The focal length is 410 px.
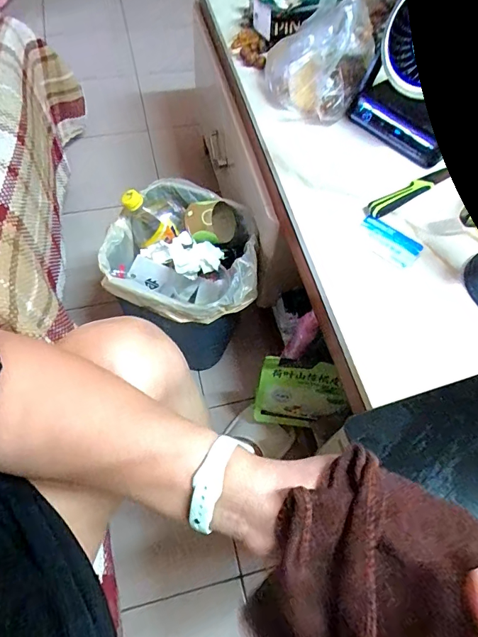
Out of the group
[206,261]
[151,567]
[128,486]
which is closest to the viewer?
[128,486]

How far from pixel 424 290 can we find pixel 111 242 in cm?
47.9

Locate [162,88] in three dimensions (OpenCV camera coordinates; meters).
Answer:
(-0.244, -0.735, 1.299)

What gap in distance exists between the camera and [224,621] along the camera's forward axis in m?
0.677

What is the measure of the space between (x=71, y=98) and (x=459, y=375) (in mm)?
1113

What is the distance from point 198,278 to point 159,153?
3.048 ft

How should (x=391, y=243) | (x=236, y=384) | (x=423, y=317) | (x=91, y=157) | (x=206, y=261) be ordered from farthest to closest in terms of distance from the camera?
(x=91, y=157) > (x=236, y=384) > (x=206, y=261) > (x=391, y=243) > (x=423, y=317)

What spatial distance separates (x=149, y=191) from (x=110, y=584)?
603mm

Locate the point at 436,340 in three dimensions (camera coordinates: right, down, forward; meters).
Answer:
(0.224, 0.024, 0.465)

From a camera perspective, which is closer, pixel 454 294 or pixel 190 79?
pixel 454 294

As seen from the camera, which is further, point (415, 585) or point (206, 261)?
point (206, 261)

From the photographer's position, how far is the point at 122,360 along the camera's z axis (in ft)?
1.193

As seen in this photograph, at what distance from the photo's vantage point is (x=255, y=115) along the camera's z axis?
2.179ft

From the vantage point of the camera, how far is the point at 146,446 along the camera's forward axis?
0.282 metres

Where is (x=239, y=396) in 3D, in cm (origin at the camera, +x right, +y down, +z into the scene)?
(0.1, 16.4, 86.7)

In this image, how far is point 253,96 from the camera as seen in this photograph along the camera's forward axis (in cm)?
67.6

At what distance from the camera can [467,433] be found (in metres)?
0.400

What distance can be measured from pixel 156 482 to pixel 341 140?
1.890ft

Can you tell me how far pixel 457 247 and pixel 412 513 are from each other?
1.297ft

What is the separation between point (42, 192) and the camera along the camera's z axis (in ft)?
2.487

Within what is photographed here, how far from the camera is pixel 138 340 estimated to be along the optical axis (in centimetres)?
38.0

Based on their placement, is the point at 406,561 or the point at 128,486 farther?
the point at 128,486

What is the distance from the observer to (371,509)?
9.65 inches
